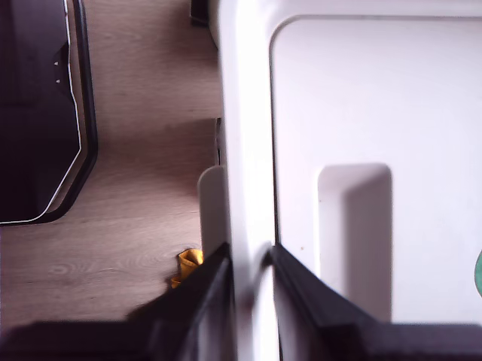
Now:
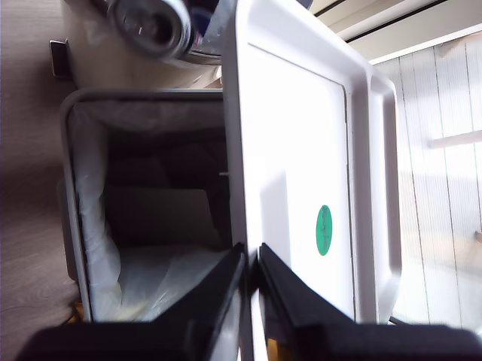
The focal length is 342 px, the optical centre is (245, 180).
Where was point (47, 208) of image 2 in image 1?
[159, 170]
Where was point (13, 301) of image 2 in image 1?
[111, 264]
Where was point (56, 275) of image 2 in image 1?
[157, 245]
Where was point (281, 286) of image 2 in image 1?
on the gripper
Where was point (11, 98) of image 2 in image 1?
[141, 41]
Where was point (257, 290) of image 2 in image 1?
moved
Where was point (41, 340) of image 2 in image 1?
on the gripper
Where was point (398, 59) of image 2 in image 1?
out of view
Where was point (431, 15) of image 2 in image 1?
out of view
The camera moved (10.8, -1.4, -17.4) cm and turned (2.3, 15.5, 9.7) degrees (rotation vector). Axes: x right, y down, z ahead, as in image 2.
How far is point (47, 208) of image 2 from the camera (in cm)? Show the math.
In image 1: (159, 170)
Lens distortion: small
Corrected for the turn = (159, 170) rotated by (-2.3, -15.5, -9.7) degrees = (52, 208)
Parallax in x = 52 - 47 = 5 px, too small to triangulate
Depth ≈ 86.0 cm
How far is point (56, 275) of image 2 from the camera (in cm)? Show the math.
In image 1: (157, 245)
Lens distortion: small
Corrected for the turn = (157, 245) rotated by (-2.3, -15.5, -9.7) degrees = (63, 292)
Parallax in y = 292 - 275 = 17 px
Pixels from centre = 292 - 180 = 112 px
Depth = (focal length · move down - pixels from centre · move ahead) / parallax = (342 · (-1.4) - 112 · (-17.4)) / 17 = (-478.8 - (-1948.8)) / 17 = 1470 / 17 = 86.5 cm
